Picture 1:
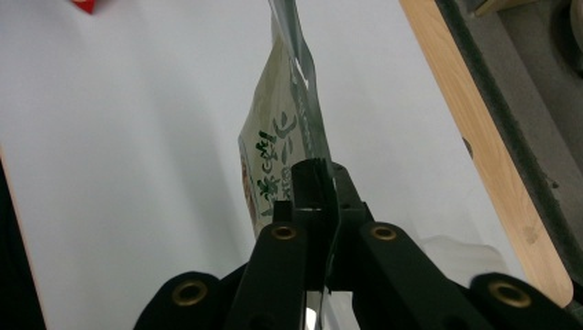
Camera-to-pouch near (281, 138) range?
Somewhere near 12.4 cm.
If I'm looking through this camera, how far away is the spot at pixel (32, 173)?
27.3 cm or so.
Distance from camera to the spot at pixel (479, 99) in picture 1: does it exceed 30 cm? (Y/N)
Y.
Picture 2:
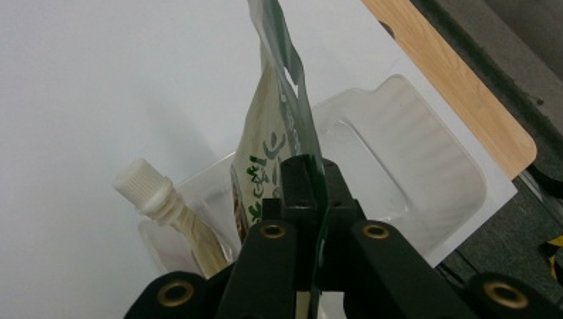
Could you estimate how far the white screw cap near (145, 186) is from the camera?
That's 11.9 cm.
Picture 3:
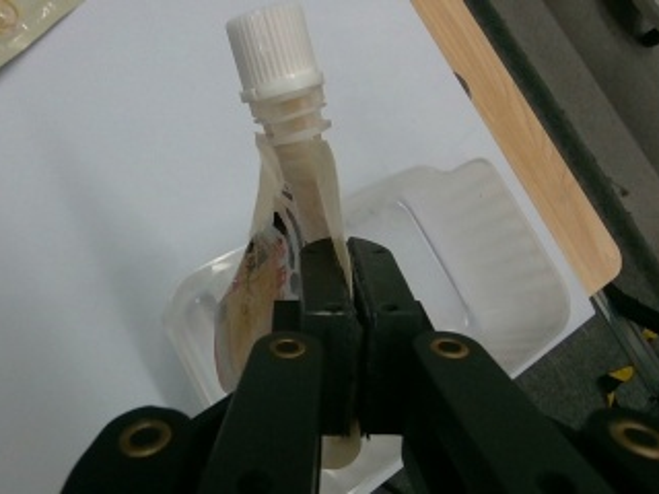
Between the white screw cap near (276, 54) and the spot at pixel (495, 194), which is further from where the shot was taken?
The spot at pixel (495, 194) is further away.
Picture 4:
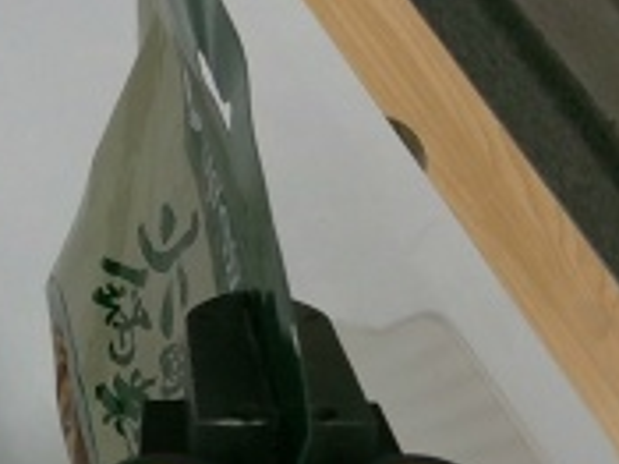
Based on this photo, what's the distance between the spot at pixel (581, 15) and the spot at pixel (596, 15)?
Looks like 3.3 cm.
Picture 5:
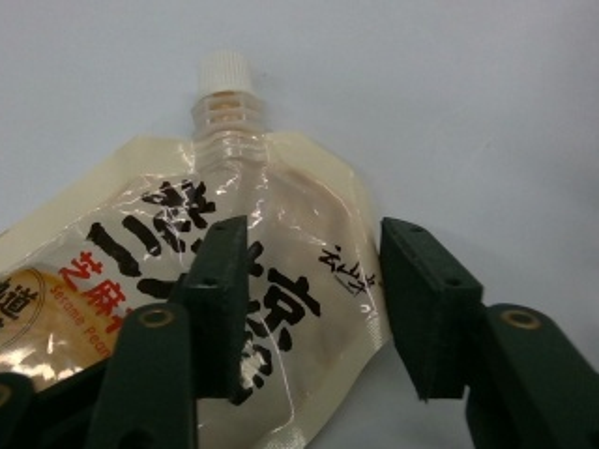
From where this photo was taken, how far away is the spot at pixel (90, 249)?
10.1 cm.
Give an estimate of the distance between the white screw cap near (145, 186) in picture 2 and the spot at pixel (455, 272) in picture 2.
roughly 109.2 cm
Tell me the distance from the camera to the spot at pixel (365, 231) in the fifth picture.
About 9.5 cm from the camera.
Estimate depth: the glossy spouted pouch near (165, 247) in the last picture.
The camera is 9.2 cm from the glossy spouted pouch near (165, 247) in the last picture.
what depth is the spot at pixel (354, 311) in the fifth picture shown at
Around 8.7 cm.
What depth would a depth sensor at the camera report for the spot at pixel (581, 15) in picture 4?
Roughly 154.5 cm from the viewpoint.
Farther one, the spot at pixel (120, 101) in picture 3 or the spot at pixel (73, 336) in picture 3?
The spot at pixel (120, 101) in picture 3 lies farther out.
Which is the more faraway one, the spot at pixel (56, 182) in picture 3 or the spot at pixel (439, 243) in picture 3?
The spot at pixel (439, 243) in picture 3 lies farther out.
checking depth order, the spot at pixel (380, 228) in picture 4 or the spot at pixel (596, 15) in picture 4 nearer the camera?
Should be the spot at pixel (380, 228) in picture 4.
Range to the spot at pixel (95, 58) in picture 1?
Somewhere near 30.9 cm.
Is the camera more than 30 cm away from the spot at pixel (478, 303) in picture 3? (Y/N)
Y.
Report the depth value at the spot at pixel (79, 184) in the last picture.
11.8 cm or so.
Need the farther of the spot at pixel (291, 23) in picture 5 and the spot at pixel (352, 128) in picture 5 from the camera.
the spot at pixel (291, 23) in picture 5
